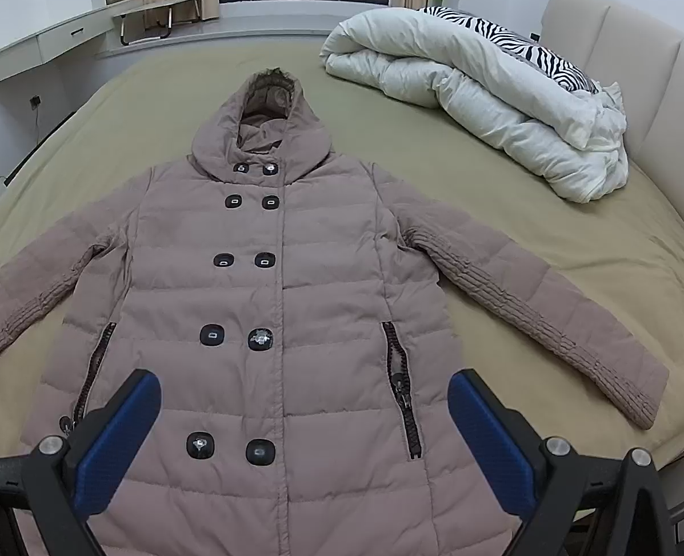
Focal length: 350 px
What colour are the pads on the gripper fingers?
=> The pads on the gripper fingers are blue.
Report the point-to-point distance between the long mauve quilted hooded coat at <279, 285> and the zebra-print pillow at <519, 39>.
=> About 988 mm.
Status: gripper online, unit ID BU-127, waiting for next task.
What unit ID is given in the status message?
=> The unit ID is BU-127.
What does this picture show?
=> A hooded quilted coat is spread out on a bed, with a folded white quilt behind it and two gripper fingers in the foreground.
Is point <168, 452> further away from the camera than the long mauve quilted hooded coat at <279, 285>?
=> Nope.
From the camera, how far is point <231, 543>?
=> About 224 mm.
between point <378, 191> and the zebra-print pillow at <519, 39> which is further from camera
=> The zebra-print pillow at <519, 39>.
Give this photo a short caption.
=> Padded coat laid out on a bed
